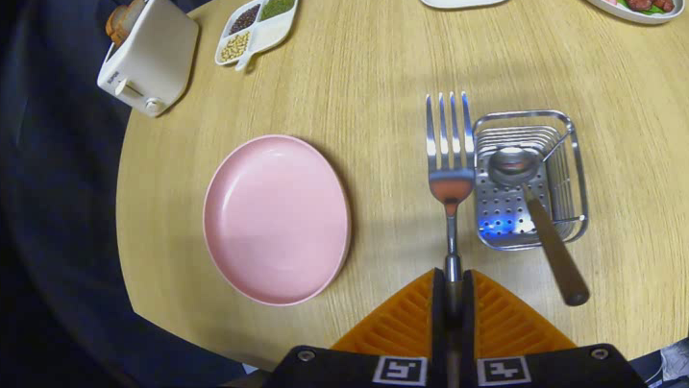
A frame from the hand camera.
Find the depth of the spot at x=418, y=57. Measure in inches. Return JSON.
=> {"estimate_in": 12.7}
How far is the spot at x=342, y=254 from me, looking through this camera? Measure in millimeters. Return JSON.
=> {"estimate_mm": 294}
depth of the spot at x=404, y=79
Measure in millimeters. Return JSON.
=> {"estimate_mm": 325}
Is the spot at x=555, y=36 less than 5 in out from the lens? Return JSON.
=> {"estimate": false}
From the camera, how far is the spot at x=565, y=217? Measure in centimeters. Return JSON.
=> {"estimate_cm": 23.1}
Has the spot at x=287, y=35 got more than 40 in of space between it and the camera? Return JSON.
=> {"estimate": false}
